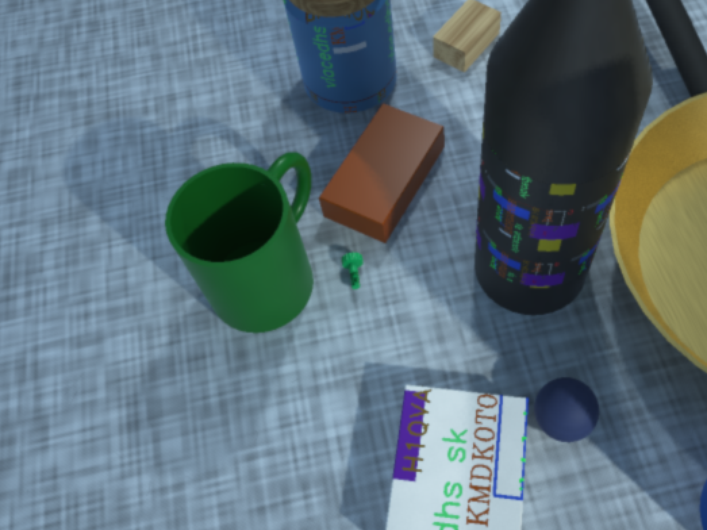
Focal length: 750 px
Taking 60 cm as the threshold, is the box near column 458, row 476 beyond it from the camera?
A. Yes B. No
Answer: B.
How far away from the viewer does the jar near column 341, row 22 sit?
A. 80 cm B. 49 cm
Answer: B.
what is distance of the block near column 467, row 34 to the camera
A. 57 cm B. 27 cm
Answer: A.
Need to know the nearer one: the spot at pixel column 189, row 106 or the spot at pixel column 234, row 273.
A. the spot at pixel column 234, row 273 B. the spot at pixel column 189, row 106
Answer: A.
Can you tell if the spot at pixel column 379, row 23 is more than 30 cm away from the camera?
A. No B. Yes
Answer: B.
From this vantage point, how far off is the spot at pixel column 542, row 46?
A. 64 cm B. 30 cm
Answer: B.
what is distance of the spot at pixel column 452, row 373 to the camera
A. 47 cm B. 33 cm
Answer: A.
